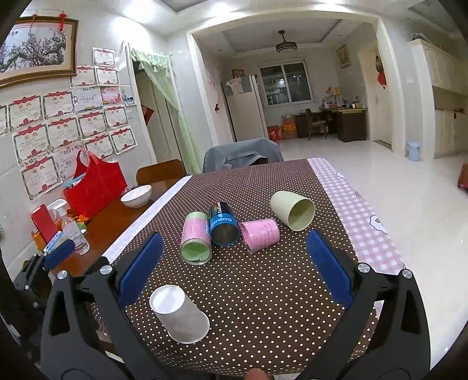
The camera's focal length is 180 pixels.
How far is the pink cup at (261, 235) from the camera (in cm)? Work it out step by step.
Physical size ≈ 5.8 cm
Endpoints: (256, 220), (265, 247)
Apparent size = √((265 − 256)² + (247 − 220)²) = 28 px
Depth = focal length × physical size ÷ apparent size = 180 × 5.8 ÷ 28 = 37.3 cm
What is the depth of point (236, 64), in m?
4.235
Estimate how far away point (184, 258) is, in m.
0.347
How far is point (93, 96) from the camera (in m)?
0.956
